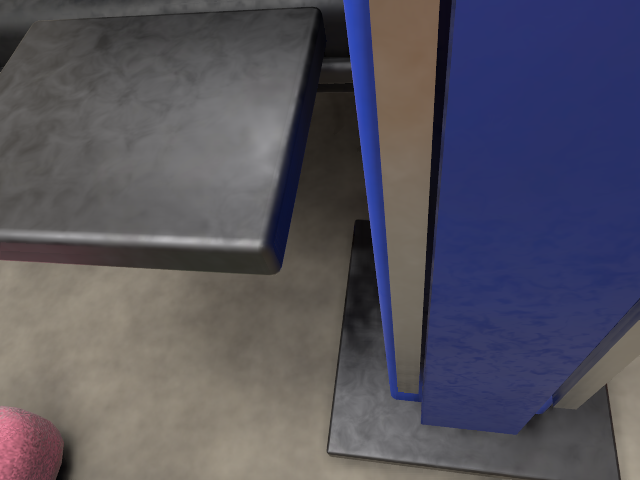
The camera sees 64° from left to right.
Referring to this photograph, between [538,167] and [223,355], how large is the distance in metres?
1.428

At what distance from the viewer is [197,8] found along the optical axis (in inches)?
47.20

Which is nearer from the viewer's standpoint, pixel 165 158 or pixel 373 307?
pixel 165 158

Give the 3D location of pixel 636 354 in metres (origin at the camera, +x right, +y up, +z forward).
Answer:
(0.532, -0.193, 0.855)

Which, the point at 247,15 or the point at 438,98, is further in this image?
the point at 247,15

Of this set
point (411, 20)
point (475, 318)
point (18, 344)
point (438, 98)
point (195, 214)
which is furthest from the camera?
point (18, 344)

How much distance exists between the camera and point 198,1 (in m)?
1.196

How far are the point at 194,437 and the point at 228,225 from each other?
3.399ft

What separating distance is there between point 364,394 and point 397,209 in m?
1.044

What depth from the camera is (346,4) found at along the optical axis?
0.426 meters

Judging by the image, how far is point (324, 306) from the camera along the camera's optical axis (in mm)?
1741

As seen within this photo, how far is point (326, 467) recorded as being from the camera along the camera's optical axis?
147.4 centimetres

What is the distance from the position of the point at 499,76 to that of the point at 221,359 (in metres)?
1.494

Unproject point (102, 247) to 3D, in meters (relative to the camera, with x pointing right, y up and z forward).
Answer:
(-0.356, -0.012, 0.832)

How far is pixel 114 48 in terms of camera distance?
1.085 meters

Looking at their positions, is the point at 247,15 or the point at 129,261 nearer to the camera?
the point at 129,261

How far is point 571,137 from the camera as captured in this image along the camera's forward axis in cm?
41.4

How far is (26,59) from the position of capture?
111.2 cm

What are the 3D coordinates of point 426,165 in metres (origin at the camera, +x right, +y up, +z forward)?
(0.108, 0.075, 0.514)

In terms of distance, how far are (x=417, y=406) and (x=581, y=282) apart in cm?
95.6

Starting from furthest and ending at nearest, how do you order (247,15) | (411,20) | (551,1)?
(247,15) > (411,20) > (551,1)

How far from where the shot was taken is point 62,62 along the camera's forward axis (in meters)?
1.087

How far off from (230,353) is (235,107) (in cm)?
100.1
